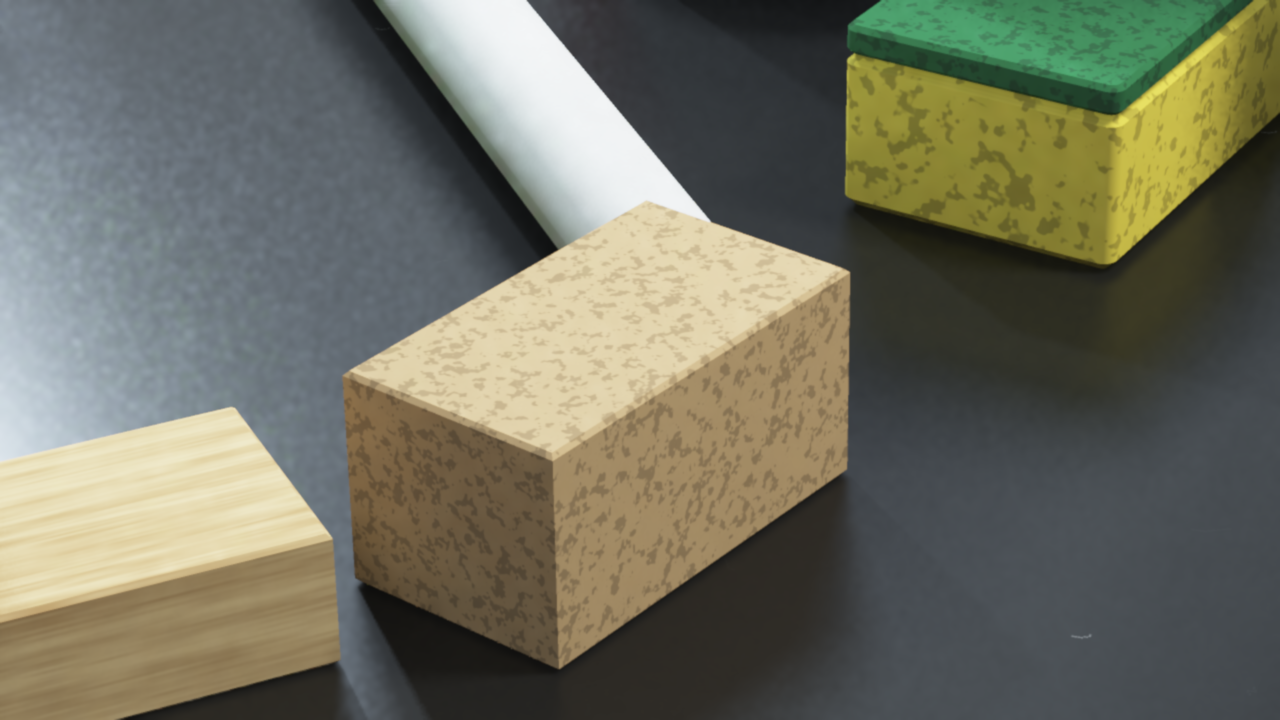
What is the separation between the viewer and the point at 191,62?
77.2cm

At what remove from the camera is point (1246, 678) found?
0.57 meters

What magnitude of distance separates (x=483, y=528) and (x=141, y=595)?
0.177ft

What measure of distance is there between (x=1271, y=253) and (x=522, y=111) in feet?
0.47

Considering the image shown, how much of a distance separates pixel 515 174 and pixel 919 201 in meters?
0.08

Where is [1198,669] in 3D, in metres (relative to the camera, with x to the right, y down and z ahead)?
(0.086, 0.048, 0.570)

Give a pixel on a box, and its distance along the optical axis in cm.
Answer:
(597,429), 56.0 cm

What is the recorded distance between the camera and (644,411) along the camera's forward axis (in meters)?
0.57

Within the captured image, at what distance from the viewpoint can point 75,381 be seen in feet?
2.15

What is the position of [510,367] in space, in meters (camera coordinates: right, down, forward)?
(-0.020, 0.001, 0.577)

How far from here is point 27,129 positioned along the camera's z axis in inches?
29.32

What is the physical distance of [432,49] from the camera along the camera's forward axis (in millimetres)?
737

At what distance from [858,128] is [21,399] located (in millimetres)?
166

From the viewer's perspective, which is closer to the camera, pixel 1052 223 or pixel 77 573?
pixel 77 573

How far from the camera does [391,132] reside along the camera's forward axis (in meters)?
0.74

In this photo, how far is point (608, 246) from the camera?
612 mm

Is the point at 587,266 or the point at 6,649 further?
the point at 587,266
